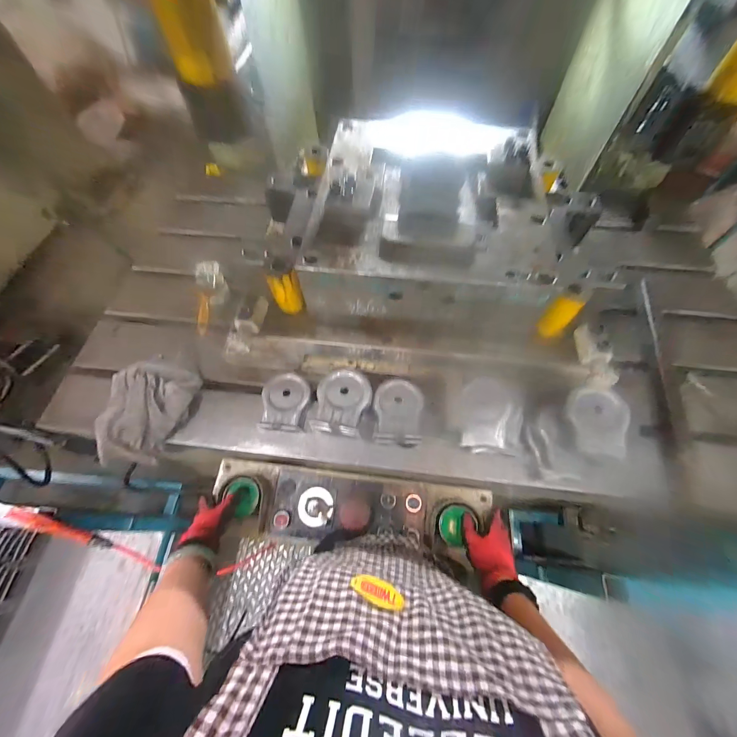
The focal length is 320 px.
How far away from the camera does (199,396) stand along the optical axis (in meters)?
0.64

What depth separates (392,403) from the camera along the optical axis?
619 mm

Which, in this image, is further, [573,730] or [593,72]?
[593,72]

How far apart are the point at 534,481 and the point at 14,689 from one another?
1.31m

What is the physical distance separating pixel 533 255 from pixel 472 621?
451 millimetres

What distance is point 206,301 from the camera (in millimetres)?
700

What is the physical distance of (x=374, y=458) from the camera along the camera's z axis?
64.6 centimetres

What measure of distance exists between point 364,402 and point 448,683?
40.5cm

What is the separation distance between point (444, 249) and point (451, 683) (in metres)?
0.47

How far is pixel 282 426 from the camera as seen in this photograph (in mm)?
603

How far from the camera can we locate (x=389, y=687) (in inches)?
8.34

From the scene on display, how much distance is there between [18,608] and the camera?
31.84 inches

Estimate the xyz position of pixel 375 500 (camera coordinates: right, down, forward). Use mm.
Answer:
(13, 257, 626)

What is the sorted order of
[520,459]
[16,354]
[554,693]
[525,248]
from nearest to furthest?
[554,693], [525,248], [520,459], [16,354]

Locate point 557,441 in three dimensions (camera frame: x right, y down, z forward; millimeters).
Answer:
(334, 129, 569)

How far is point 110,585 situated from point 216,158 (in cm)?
121.4

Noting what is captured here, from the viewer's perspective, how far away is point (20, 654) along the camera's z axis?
0.80 metres

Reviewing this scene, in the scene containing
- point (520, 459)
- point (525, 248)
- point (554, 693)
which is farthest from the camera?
point (520, 459)

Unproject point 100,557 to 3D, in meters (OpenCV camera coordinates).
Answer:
(-0.704, 0.497, 0.845)

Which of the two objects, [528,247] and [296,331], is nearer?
[528,247]

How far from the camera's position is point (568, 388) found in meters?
0.55

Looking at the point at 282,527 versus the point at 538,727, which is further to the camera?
the point at 282,527

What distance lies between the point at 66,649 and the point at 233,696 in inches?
40.12
